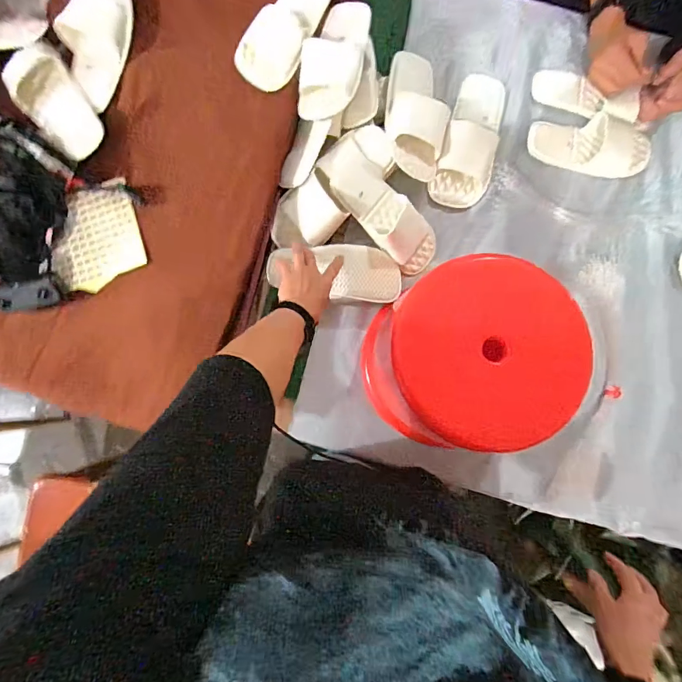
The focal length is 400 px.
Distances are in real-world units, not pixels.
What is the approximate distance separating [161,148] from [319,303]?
389 millimetres

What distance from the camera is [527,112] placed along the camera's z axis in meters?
0.818

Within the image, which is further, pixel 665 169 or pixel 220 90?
pixel 665 169

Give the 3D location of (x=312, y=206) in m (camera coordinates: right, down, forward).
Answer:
(-0.050, -0.235, 0.701)

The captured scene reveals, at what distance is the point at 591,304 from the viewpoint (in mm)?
736

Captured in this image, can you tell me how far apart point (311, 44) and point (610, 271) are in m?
0.670

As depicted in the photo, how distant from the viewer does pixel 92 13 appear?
2.195ft

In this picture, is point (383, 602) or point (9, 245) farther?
point (9, 245)

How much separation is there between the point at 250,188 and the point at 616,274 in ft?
2.291

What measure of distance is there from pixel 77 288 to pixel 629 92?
1.070 meters

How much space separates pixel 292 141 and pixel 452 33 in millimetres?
421

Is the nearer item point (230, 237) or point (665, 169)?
point (230, 237)

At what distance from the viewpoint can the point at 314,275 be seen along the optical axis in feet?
2.110

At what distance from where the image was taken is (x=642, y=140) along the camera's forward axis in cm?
79.1

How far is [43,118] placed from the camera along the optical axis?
2.190 feet

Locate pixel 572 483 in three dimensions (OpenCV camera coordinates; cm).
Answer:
(41.4, 25.5, 71.5)

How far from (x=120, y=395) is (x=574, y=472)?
0.806 metres

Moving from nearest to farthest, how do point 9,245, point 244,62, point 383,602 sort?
point 383,602
point 9,245
point 244,62

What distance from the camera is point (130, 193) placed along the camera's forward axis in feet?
2.179

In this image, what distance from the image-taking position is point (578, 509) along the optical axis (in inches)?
27.94

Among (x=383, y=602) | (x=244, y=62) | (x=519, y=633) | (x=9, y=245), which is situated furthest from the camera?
(x=244, y=62)

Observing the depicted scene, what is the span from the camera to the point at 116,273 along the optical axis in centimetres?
66.4

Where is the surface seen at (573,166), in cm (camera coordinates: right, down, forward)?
(45.0, -33.7, 77.3)
